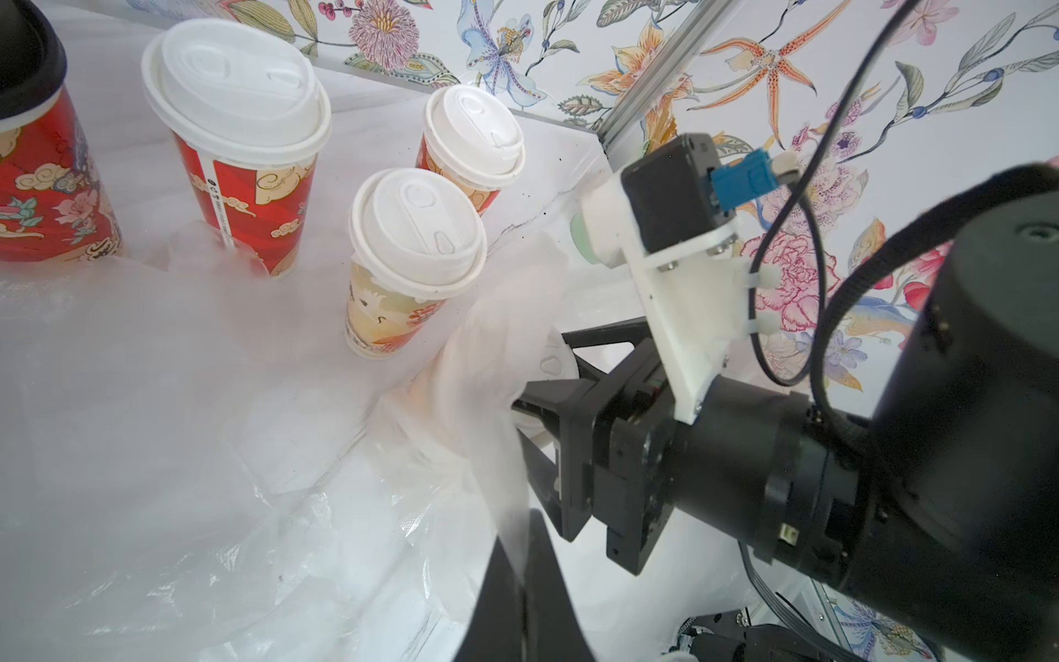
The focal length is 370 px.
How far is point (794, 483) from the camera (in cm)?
11.9
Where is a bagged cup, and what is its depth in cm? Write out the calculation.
Pixel: (237, 92)
Endpoints: (187, 170), (329, 101)
Span in the image = sqrt((329 - 187)^2 + (170 - 101)^2) = 158 px
Real span ≈ 9.2 cm
Depth = focal length * real span / span in the image = 370 * 9.2 / 158 = 21.5 cm
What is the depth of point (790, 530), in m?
0.121
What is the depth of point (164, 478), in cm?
25.8
